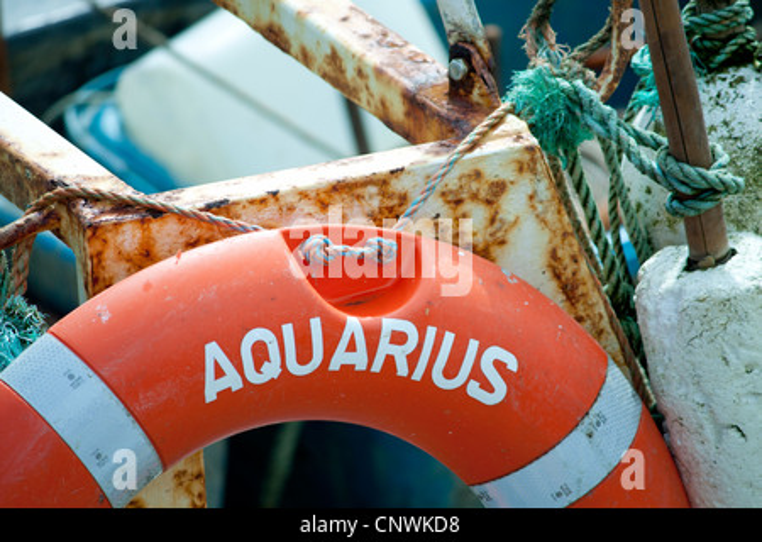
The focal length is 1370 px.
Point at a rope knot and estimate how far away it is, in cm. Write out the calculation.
Position in the image: (549, 109)
Endpoints: (525, 70), (574, 148)
Size in the image = √((574 − 525)² + (148 − 70)²) = 92 px
True size ≈ 8.8 cm
Depth = focal length × true size / size in the image = 1370 × 8.8 / 92 = 131.0 cm
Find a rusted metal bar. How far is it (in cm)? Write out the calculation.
Position in the image: (378, 193)
Endpoints: (93, 214), (571, 229)
Size in the image = √((571 − 93)² + (229 − 214)²) = 478 px
True size ≈ 44.1 cm
Depth = focal length × true size / size in the image = 1370 × 44.1 / 478 = 126.4 cm
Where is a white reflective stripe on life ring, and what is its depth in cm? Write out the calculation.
Position in the image: (574, 454)
Endpoints: (488, 507), (639, 398)
Size in the image = √((639 − 488)² + (507 − 398)²) = 186 px
True size ≈ 16.2 cm
Depth = focal length × true size / size in the image = 1370 × 16.2 / 186 = 119.3 cm
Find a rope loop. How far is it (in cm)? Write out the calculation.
Position in the image: (336, 251)
Endpoints: (300, 249), (397, 251)
Size in the image = √((397 − 300)² + (251 − 249)²) = 97 px
True size ≈ 8.2 cm
Depth = focal length × true size / size in the image = 1370 × 8.2 / 97 = 115.8 cm
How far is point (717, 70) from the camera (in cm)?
131.5
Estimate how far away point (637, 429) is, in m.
1.23
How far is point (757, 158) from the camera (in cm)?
130.0
